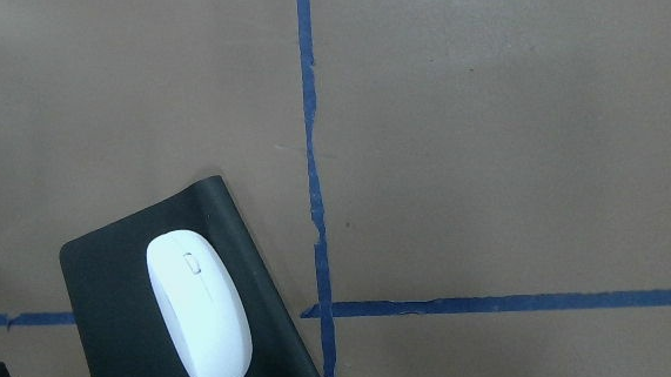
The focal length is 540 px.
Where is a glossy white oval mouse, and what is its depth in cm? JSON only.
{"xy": [196, 295], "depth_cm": 37.8}
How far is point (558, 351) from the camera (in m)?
0.340
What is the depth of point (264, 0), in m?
0.427
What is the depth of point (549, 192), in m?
0.354
